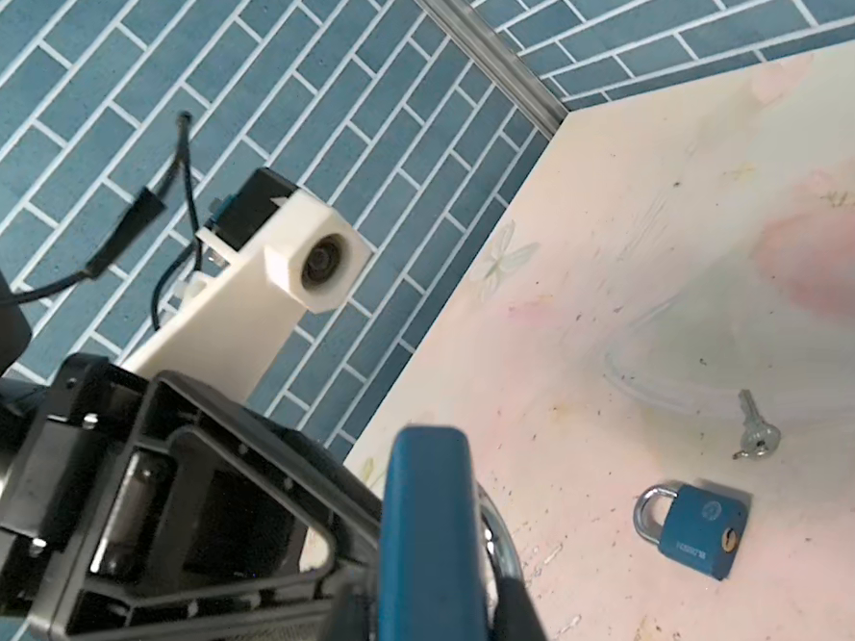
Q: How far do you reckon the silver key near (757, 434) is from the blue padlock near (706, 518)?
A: 5.4 centimetres
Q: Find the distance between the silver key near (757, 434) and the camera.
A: 35.4 centimetres
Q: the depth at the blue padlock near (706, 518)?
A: 33.4 centimetres
